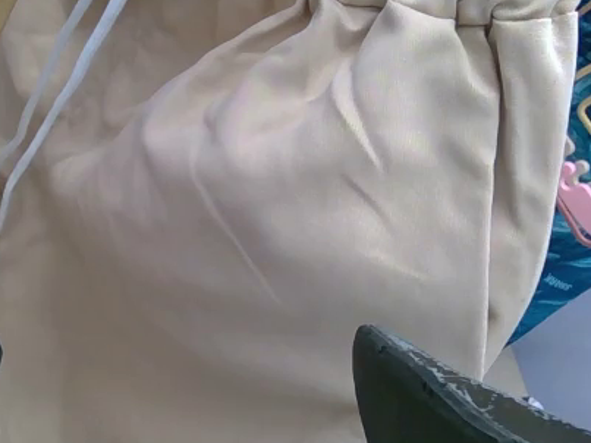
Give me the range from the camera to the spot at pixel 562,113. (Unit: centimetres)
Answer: approximately 18.5 centimetres
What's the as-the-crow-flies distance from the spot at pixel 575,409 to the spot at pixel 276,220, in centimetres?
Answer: approximately 84.4 centimetres
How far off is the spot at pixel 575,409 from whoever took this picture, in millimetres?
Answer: approximately 915 millimetres
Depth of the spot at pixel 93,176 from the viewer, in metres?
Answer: approximately 0.276 metres
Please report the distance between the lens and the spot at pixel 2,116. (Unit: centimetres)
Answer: approximately 39.9 centimetres
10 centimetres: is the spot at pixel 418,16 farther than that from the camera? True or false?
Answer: true
